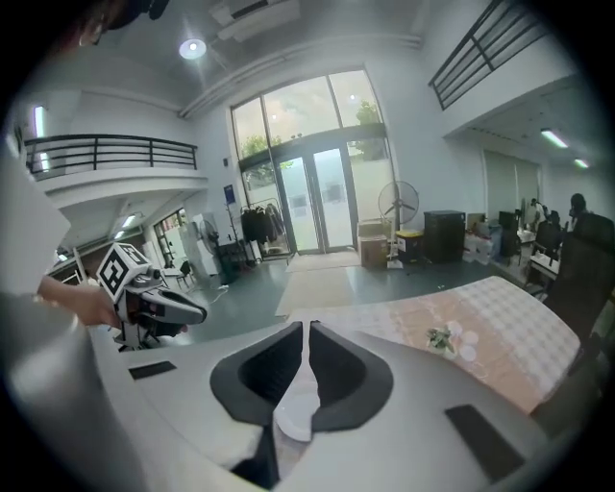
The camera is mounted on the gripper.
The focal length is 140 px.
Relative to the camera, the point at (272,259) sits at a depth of 3.63 m.
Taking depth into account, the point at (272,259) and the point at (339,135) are 3.32 m apart.
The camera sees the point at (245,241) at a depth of 3.16 m.
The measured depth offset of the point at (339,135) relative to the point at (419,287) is 0.92 m.
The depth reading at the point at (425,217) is 2.20 m.
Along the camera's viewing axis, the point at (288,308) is 1.76 m out.
